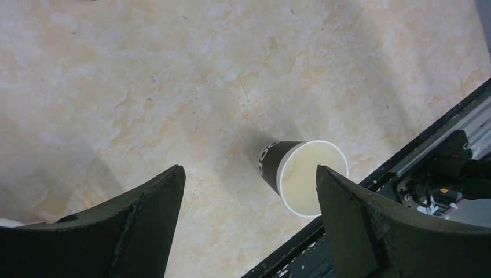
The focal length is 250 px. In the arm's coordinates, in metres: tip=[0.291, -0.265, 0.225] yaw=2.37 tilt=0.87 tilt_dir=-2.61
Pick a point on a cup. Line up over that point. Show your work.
Cup: pixel (306, 153)
Going straight down, the gripper lands at: (203, 147)
Error right in the picture ~ 0.132 m
Error up in the picture ~ -0.008 m
Picture right, in the arm's axes = (cos(yaw), sin(yaw)) = (cos(2.37), sin(2.37)) = (-0.717, 0.697)
Picture up, in the arm's axes = (-sin(yaw), cos(yaw)) = (-0.697, -0.717)
Move = error right * picture right + error up * picture up = 0.132 * (-0.717, 0.697) + (-0.008) * (-0.697, -0.717) = (-0.089, 0.098) m
Goal = tip + move = (0.291, -0.265) + (-0.089, 0.098) = (0.202, -0.167) m
Length of the move = sqrt((-0.089)**2 + 0.098**2) = 0.132 m
Lined up before the move (within 0.02 m)? 0.132 >= 0.02, so no
